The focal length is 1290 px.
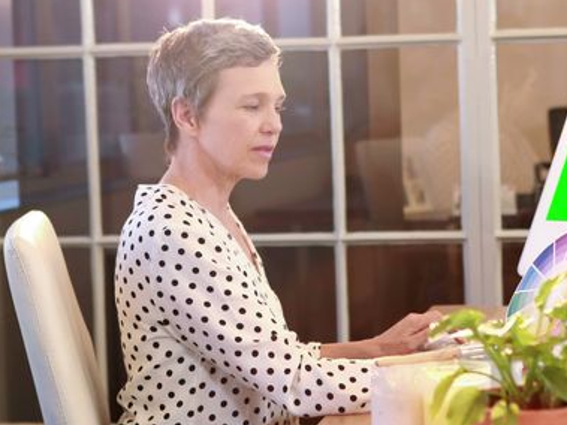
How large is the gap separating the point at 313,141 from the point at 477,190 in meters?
0.45

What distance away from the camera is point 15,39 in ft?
11.5

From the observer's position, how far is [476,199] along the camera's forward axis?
327cm

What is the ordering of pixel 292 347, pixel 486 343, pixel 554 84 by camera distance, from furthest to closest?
pixel 554 84, pixel 292 347, pixel 486 343

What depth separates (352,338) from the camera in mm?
3403

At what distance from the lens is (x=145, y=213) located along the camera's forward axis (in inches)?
76.3

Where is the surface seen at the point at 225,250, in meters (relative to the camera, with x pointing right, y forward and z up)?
(-0.09, 1.91, -0.06)

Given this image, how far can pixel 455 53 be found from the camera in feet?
10.7

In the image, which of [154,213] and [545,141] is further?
[545,141]

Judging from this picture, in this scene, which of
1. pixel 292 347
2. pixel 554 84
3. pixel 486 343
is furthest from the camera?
pixel 554 84

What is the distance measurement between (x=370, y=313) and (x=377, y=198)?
12.1 inches

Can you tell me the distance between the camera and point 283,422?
6.78 feet

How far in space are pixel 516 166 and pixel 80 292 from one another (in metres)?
1.22

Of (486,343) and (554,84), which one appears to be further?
(554,84)

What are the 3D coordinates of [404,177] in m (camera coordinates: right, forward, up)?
(0.31, 3.32, 0.09)

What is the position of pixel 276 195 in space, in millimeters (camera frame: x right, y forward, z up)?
(-20, 3405, 45)

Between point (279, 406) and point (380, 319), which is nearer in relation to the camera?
point (279, 406)

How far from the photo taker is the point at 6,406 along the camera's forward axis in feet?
11.8

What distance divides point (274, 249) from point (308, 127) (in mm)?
338

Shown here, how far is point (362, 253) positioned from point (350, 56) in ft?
1.69

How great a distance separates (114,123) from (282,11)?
54 cm

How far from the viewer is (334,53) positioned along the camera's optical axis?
3297 millimetres

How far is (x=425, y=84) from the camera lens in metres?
3.28
